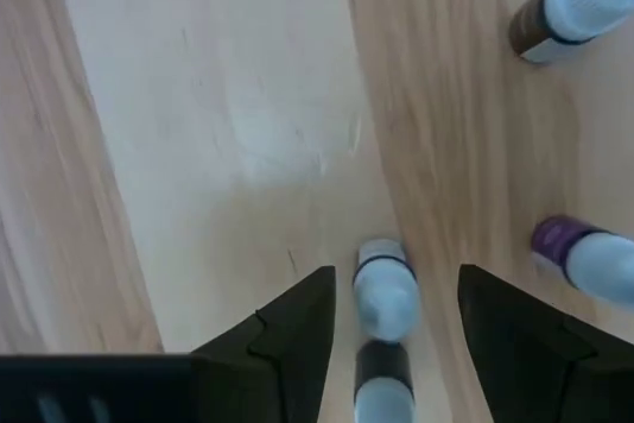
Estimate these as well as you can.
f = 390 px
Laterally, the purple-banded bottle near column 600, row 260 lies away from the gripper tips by 5.0 cm right.
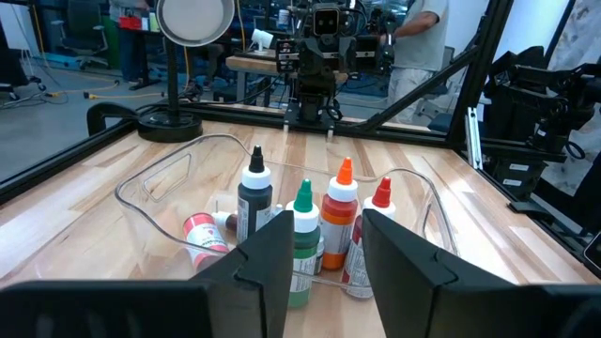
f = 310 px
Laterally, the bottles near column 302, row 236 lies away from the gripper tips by 1.1 cm left.
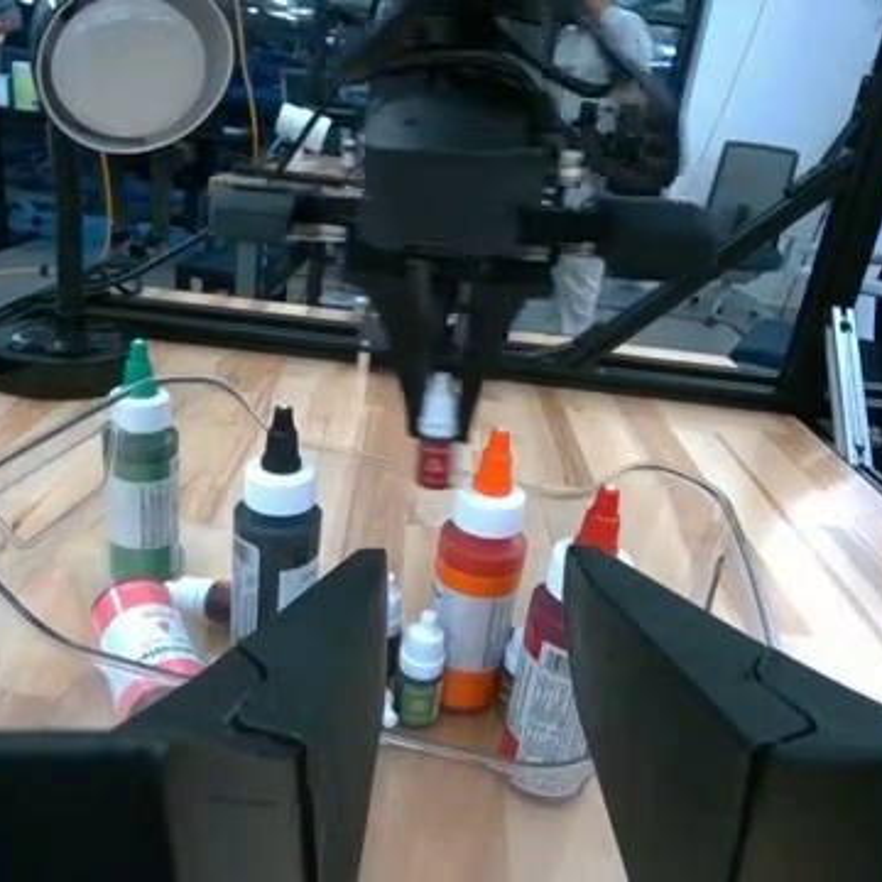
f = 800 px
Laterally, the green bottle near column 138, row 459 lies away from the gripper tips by 13.6 cm left.
